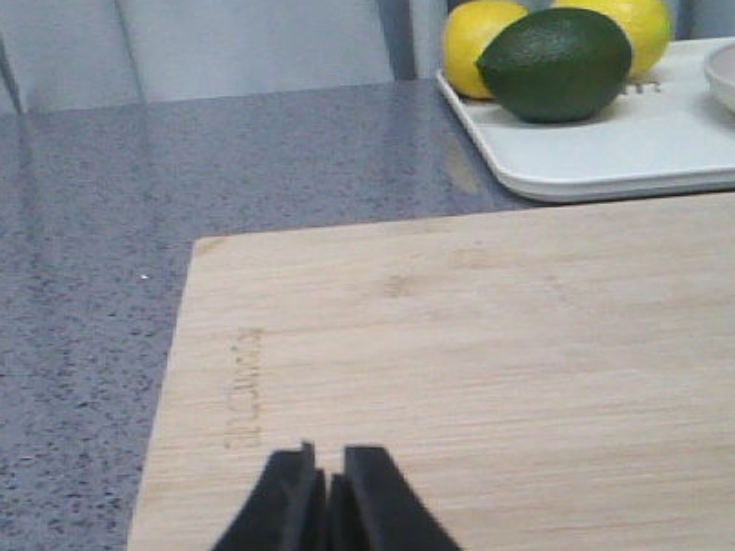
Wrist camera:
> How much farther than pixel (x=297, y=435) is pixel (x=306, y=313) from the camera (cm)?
About 6.4 cm.
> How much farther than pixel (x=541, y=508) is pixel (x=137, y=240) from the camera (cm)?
About 20.1 cm.
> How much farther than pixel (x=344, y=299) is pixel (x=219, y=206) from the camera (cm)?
About 13.4 cm.
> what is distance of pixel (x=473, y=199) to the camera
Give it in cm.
About 43.4 cm.
